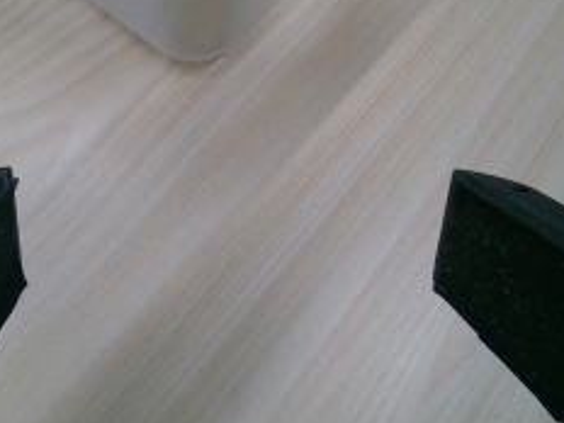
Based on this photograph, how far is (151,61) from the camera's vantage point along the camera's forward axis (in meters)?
0.226

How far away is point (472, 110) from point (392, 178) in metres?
0.057

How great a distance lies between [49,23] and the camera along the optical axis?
221 millimetres

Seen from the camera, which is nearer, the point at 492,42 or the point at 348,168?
the point at 348,168

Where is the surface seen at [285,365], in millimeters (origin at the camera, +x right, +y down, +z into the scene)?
(0, 55, 191)

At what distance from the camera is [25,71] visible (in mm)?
209

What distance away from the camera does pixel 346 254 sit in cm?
21.4

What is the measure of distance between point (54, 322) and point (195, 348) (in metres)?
0.051

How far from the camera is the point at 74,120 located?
206 millimetres

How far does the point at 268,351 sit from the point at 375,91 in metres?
0.128

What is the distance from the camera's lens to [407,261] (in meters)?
0.219

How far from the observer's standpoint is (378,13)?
0.878 ft

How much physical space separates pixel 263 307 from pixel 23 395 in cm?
8.9

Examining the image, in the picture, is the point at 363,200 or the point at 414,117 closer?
the point at 363,200

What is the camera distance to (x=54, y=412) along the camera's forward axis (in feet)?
0.544

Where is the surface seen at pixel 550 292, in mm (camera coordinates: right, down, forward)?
(39, 12, 85)

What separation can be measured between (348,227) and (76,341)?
113 mm

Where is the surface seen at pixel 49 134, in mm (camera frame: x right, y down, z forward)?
(-94, -31, 201)

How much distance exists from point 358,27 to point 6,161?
17.4cm

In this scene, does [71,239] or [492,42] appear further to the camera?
[492,42]

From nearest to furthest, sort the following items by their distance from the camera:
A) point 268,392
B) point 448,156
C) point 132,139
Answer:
point 268,392 < point 132,139 < point 448,156

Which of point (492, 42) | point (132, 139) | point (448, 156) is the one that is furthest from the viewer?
point (492, 42)

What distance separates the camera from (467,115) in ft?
0.838
